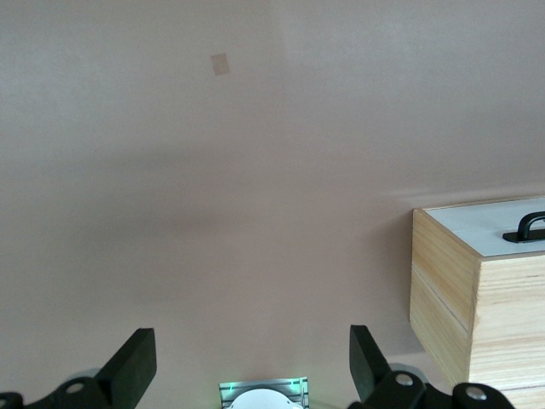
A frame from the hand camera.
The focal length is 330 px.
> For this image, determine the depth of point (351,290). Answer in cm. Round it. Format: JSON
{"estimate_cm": 65}
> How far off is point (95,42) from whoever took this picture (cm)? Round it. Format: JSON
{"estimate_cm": 50}
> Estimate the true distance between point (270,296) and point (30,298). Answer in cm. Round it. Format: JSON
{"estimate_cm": 47}
